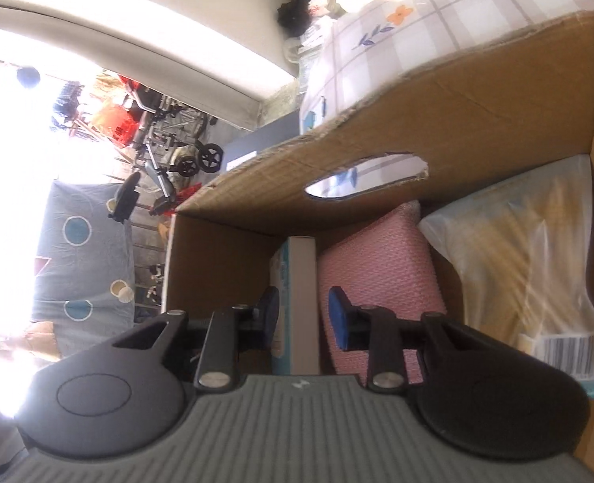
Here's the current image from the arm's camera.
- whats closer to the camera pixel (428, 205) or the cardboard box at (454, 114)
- The cardboard box at (454, 114)
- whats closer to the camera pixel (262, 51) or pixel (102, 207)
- Pixel (262, 51)
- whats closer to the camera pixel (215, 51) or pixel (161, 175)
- Pixel (215, 51)
